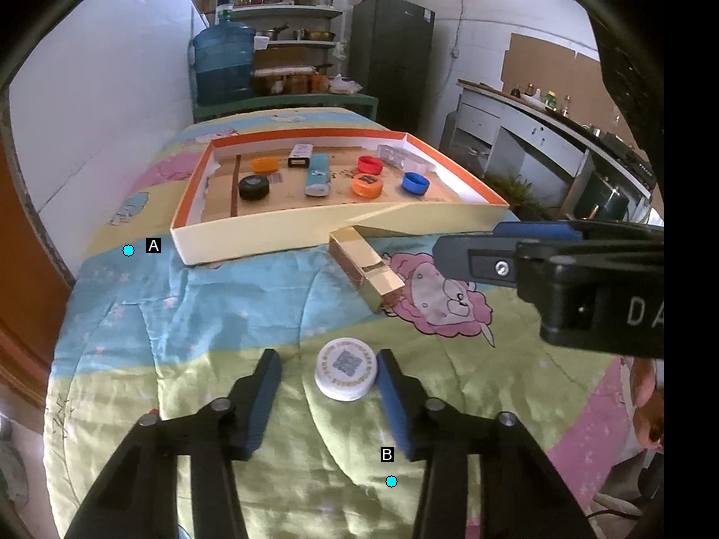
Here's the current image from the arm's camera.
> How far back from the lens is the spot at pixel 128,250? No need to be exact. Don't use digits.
One hundred seventy-one millimetres.
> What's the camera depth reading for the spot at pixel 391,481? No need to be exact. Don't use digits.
Eighty-six millimetres.
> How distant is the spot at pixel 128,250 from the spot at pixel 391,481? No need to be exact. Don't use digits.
Two hundred fifty-one millimetres.
